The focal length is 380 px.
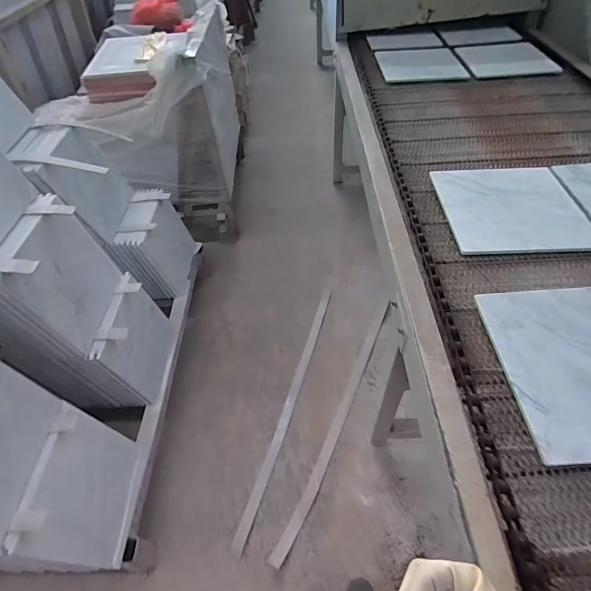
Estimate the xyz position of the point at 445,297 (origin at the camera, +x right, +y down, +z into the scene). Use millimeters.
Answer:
(288, 5, 724)

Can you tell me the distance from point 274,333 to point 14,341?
2.878 feet

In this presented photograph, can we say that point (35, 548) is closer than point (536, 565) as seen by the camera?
No

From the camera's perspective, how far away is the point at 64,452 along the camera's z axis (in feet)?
2.889

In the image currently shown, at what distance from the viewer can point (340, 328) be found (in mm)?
1574

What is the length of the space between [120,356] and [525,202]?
3.718 ft

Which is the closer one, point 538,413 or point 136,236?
point 538,413

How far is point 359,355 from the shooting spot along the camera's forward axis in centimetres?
147.3

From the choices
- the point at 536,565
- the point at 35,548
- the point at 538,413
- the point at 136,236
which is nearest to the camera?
the point at 536,565

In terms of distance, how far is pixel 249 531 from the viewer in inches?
43.96

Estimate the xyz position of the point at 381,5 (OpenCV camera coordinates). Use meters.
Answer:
(0.362, -1.214, 1.581)

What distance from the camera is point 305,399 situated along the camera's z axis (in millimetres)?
1348

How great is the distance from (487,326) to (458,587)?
0.461 metres

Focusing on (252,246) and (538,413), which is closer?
(538,413)

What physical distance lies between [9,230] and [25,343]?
0.279 meters

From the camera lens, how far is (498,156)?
104.2 centimetres

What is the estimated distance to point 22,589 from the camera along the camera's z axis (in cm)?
100.9

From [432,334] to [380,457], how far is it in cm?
73.2

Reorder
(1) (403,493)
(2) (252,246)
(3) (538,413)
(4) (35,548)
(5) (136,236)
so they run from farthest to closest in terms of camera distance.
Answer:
(2) (252,246) → (5) (136,236) → (1) (403,493) → (4) (35,548) → (3) (538,413)

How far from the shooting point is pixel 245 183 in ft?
7.784

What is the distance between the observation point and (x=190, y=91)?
134.8 cm

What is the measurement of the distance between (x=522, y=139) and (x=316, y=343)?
38.04 inches

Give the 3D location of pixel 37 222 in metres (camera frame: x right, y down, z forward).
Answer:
(-0.614, -0.174, 0.897)
